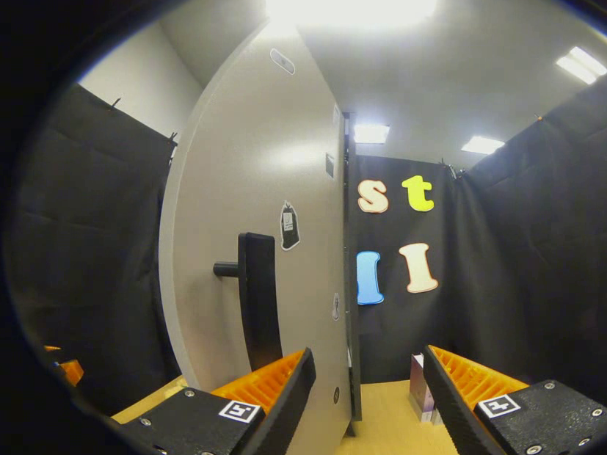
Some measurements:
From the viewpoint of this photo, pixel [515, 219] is 686 millimetres away.
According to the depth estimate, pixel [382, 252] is 1108 millimetres from the camera.
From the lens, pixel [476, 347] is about 713 millimetres away.
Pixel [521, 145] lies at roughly 621 millimetres from the camera.
